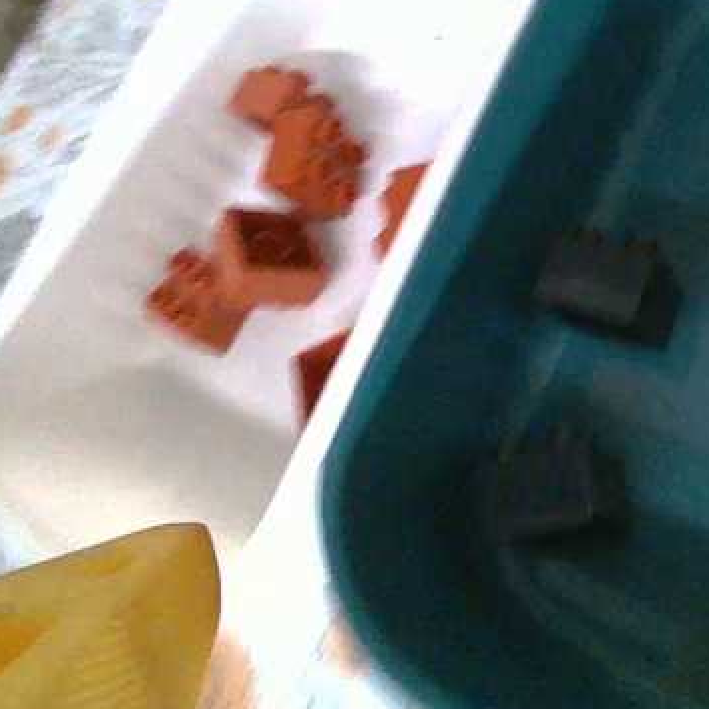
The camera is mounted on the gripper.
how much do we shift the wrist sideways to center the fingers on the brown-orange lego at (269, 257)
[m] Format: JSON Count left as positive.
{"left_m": 0.071}
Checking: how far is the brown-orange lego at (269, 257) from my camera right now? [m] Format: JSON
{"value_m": 0.274}
